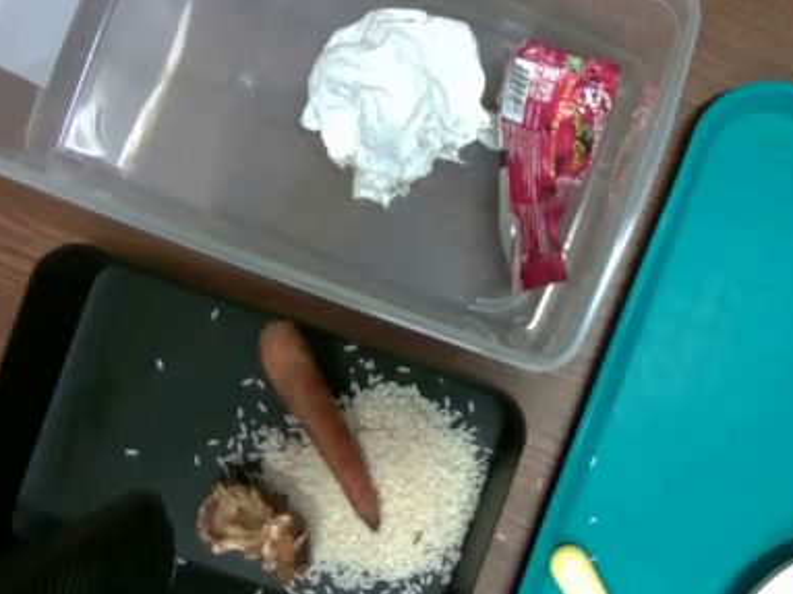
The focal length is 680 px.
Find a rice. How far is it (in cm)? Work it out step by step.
Position in the image: (421, 452)
Opposite edges: (347, 398), (421, 581)
Apparent span = √((421 − 347)² + (581 − 398)²) = 197 px
Physical span ≈ 11.2 cm
Depth = focal length × physical span ÷ apparent span = 680 × 11.2 ÷ 197 = 38.7 cm
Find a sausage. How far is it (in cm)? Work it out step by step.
Position in the image: (297, 379)
Opposite edges: (269, 325), (375, 531)
Apparent span = √((375 − 269)² + (531 − 325)²) = 232 px
Physical span ≈ 12.7 cm
Depth = focal length × physical span ÷ apparent span = 680 × 12.7 ÷ 232 = 37.2 cm
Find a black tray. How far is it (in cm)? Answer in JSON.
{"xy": [85, 402], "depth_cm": 38.1}
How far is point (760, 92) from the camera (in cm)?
39.1
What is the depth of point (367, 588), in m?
0.383
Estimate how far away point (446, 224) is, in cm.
38.7
